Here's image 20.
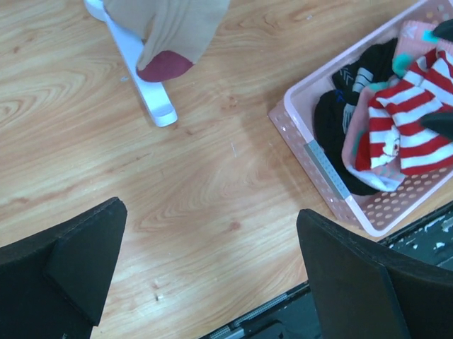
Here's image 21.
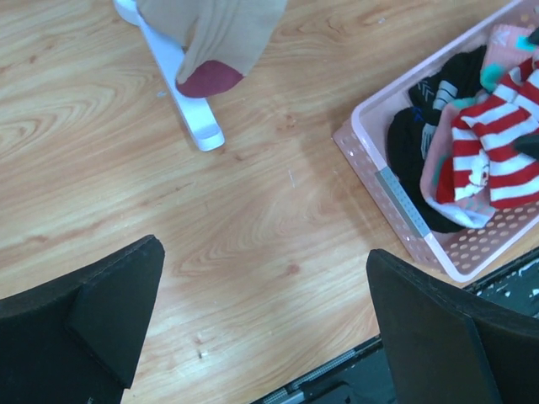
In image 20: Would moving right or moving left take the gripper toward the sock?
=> Right.
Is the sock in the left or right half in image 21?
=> Right.
